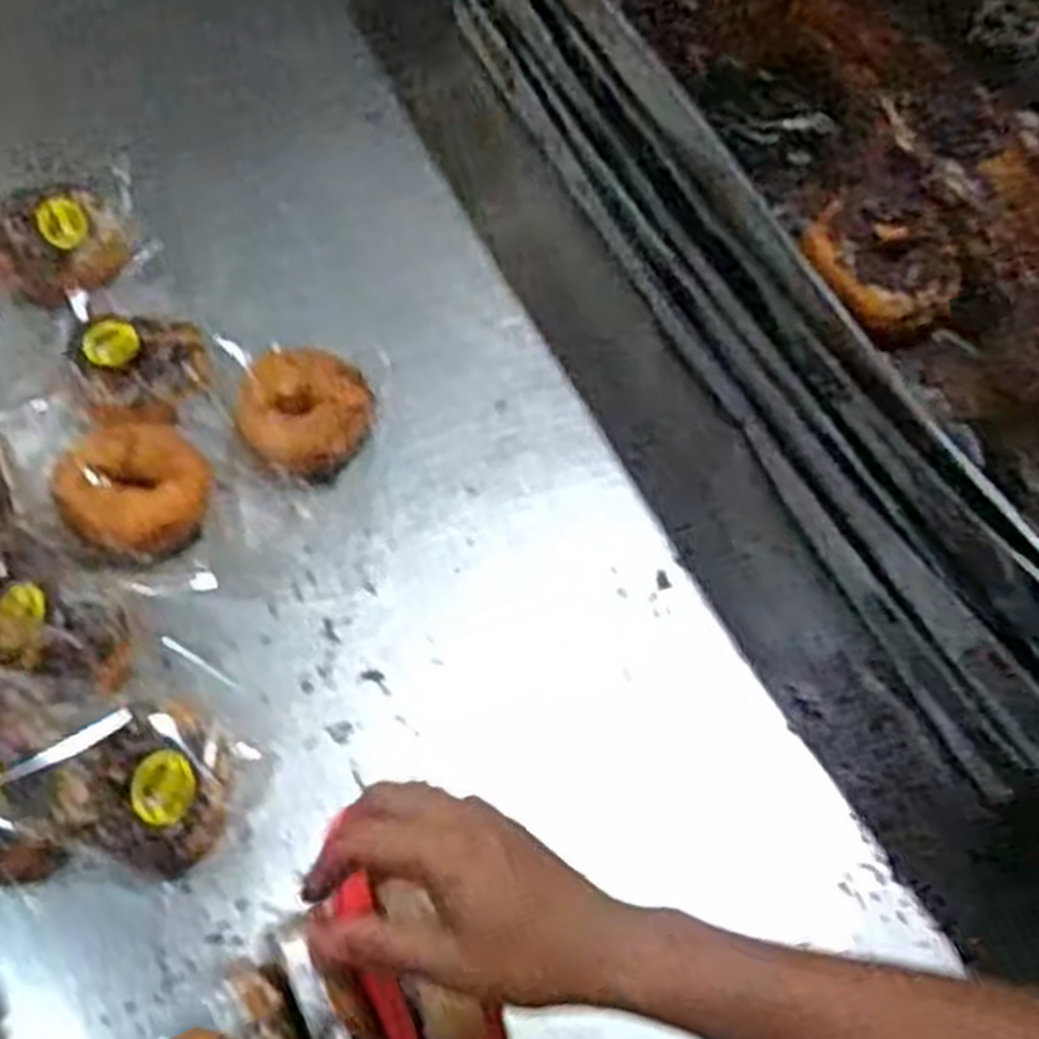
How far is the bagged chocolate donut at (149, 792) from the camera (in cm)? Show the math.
Edge pixels: (66, 760), (222, 844)
True size ≈ 10.4 cm
Size in the image = √((222 - 66)² + (844 - 760)²) = 177 px
Focal length ≈ 1210 px
Distance from the camera = focal length · true size / size in the image = 1210 · 10.4 / 177 = 71.1 cm
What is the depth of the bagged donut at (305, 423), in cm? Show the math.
Edge pixels: (233, 417), (375, 417)
True size ≈ 9.6 cm
Size in the image = 375 - 233 = 142 px
Distance from the camera = focal length · true size / size in the image = 1210 · 9.6 / 142 = 81.8 cm
